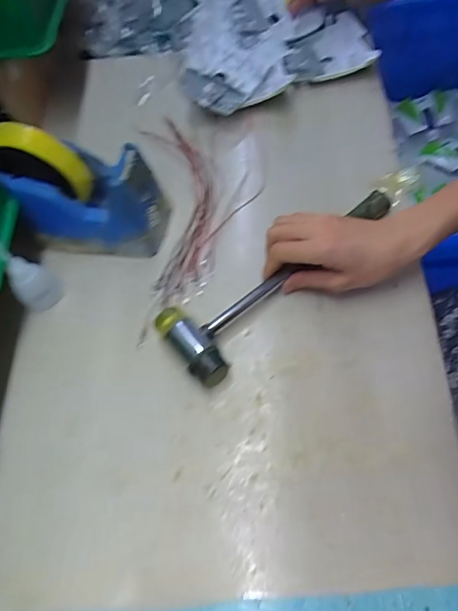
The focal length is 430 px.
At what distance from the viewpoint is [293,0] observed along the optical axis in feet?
1.835

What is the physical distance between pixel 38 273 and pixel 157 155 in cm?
19.7

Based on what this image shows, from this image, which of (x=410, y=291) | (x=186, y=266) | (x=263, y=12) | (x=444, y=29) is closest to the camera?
(x=410, y=291)

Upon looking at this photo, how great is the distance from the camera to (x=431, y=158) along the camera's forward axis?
750 mm

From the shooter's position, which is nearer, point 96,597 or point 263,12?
point 96,597

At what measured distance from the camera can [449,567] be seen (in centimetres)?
29.7

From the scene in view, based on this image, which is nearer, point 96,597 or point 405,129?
point 96,597

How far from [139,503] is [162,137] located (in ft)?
1.353

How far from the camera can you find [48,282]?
429 mm

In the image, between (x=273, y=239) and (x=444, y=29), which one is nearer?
(x=273, y=239)

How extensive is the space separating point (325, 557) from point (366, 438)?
0.099 metres

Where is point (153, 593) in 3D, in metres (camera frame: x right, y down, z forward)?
(-0.057, 0.218, 0.312)

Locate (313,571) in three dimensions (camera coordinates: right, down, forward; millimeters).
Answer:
(64, 202, 309)

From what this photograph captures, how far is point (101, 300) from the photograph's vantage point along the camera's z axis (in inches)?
17.43

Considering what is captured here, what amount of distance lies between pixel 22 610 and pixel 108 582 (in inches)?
2.65

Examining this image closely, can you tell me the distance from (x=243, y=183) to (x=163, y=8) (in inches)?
12.73

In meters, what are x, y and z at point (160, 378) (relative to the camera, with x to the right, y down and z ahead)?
(-0.063, 0.068, 0.397)

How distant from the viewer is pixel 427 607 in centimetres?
28.7

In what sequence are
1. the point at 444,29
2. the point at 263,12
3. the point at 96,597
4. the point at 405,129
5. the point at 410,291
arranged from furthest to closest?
1. the point at 405,129
2. the point at 444,29
3. the point at 263,12
4. the point at 410,291
5. the point at 96,597

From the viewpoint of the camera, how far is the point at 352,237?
368 millimetres

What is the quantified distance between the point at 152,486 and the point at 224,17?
56.5 cm

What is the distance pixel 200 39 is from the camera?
1.747ft

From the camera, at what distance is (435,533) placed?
31.1 cm
